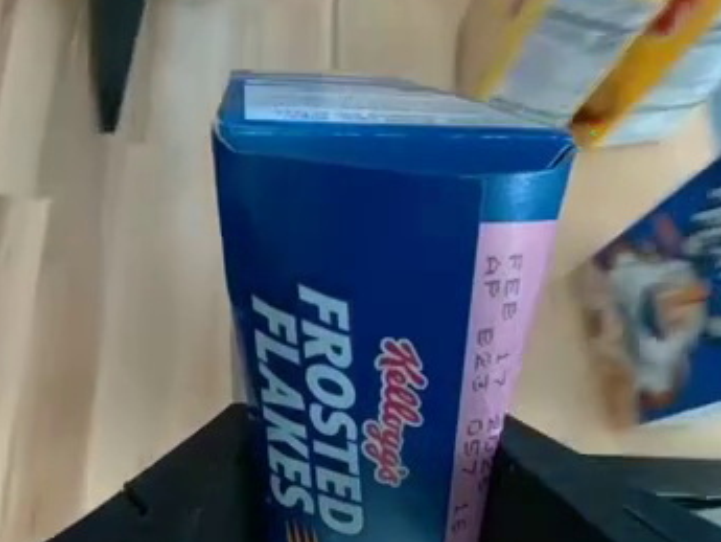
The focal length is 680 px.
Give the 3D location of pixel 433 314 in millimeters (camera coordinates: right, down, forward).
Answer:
(8, 5, 78)

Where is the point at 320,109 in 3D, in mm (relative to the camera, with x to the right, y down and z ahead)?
(-5, -19, 82)

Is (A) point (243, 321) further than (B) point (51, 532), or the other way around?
(B) point (51, 532)

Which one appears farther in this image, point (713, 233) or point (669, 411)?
point (669, 411)

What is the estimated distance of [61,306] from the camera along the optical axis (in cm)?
40.2

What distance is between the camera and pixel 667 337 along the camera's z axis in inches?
9.97

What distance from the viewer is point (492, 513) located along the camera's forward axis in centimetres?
8.9

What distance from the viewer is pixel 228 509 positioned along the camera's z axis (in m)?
0.08

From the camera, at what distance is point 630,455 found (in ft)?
0.90

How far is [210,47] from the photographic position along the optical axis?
0.50m

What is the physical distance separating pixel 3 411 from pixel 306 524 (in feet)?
1.16

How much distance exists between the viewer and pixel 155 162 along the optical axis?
455mm

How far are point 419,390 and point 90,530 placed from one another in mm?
39

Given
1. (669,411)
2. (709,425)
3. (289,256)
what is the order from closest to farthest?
(289,256) → (669,411) → (709,425)

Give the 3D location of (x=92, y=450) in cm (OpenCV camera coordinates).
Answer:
(-15.4, 10.3, 37.4)

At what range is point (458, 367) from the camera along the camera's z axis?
8.1cm

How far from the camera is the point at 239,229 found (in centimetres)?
7.6

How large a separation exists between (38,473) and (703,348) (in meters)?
0.33

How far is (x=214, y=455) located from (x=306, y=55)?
472 mm

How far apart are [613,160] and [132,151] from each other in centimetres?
29.9

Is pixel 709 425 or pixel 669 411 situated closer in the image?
pixel 669 411

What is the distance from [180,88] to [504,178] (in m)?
0.45

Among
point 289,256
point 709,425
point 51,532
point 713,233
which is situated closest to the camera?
point 289,256
